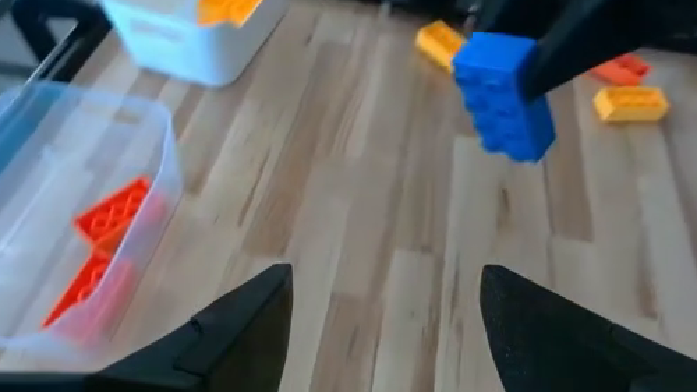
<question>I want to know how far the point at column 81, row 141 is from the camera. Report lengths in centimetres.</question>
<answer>~42.2 cm</answer>
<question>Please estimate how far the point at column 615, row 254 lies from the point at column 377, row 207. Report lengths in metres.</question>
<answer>~0.210 m</answer>
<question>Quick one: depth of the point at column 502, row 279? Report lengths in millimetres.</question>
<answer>~95 mm</answer>
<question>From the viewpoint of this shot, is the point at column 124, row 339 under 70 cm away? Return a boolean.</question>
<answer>True</answer>
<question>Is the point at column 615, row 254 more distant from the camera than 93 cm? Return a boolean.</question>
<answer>False</answer>
